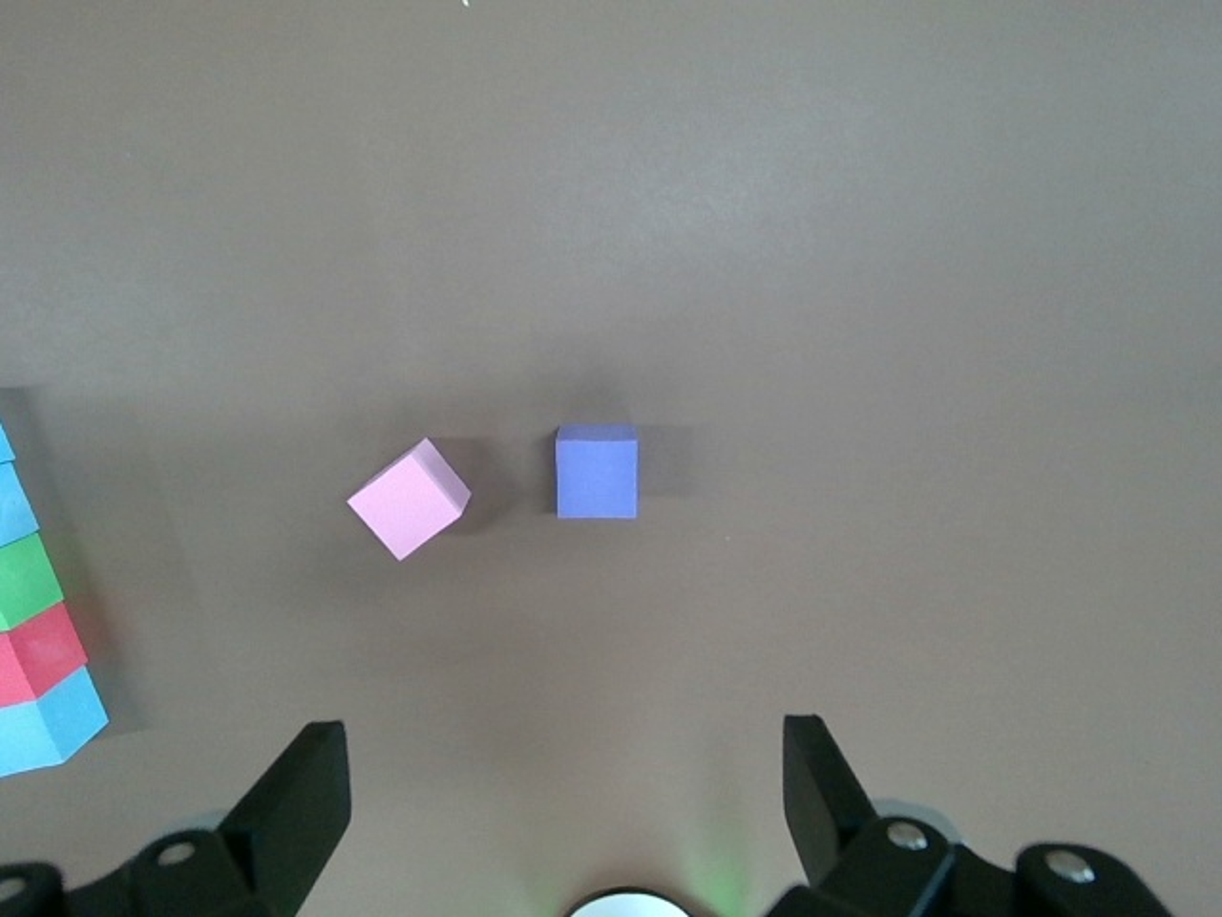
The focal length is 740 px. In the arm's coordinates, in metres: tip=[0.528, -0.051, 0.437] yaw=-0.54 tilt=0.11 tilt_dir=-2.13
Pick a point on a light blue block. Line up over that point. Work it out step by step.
Light blue block: pixel (596, 457)
Spot straight below the gripper: (597, 413)
Error right in the picture ≈ 0.000 m
Error up in the picture ≈ -0.023 m
Picture right, in the arm's axes = (cos(yaw), sin(yaw)) = (cos(-0.54), sin(-0.54)) = (0.858, -0.514)
Picture up, in the arm's axes = (-sin(yaw), cos(yaw)) = (0.514, 0.858)
Move = error right · picture right + error up · picture up = 0.000 · (0.858, -0.514) + (-0.023) · (0.514, 0.858) = (-0.012, -0.020) m
New position = tip + move = (0.528, -0.051) + (-0.012, -0.020) = (0.516, -0.071) m
Distance to move = √((-0.012)² + (-0.020)²) = 0.023 m
Lined up before moving (within 0.02 m)? 0.023 ≥ 0.02, so no
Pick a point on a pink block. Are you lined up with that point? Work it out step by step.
Pink block: pixel (417, 495)
Spot straight below the gripper: (597, 413)
Error right in the picture ≈ -0.132 m
Error up in the picture ≈ -0.050 m
Picture right, in the arm's axes = (cos(yaw), sin(yaw)) = (cos(-0.54), sin(-0.54)) = (0.858, -0.514)
Picture up, in the arm's axes = (-sin(yaw), cos(yaw)) = (0.514, 0.858)
Move = error right · picture right + error up · picture up = -0.132 · (0.858, -0.514) + (-0.050) · (0.514, 0.858) = (-0.139, 0.025) m
New position = tip + move = (0.528, -0.051) + (-0.139, 0.025) = (0.389, -0.026) m
Distance to move = √((-0.139)² + 0.025²) = 0.141 m
Lined up (within 0.02 m)? 0.141 ≥ 0.02, so no
